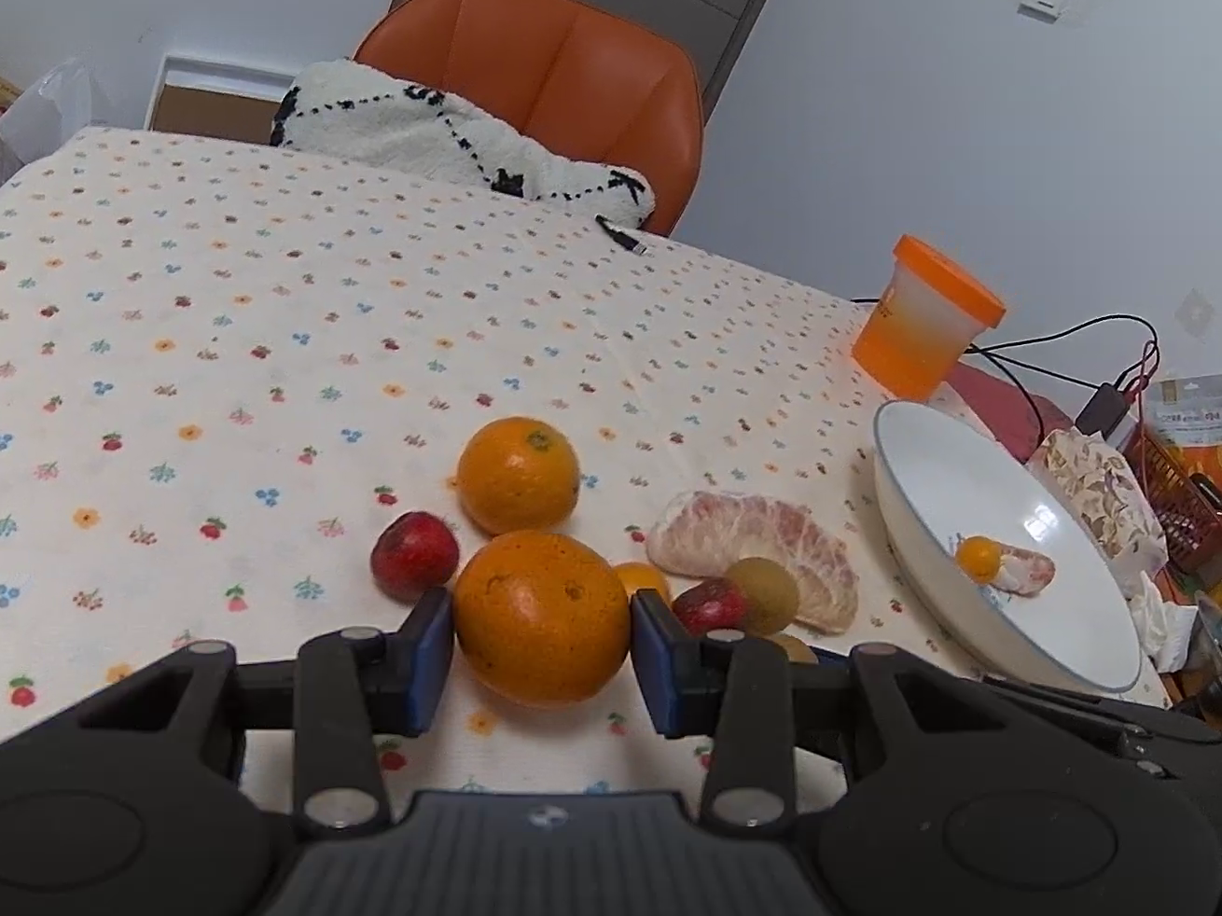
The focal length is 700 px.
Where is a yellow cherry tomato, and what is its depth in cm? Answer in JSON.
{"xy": [979, 556], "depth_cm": 28.8}
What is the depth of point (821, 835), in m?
0.05
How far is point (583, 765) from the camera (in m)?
0.17
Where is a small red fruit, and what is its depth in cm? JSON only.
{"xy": [414, 556], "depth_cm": 17.6}
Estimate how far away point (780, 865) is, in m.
0.05
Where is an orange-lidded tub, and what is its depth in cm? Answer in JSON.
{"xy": [933, 307], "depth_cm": 44.4}
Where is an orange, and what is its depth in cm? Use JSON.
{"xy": [539, 606], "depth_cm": 14.1}
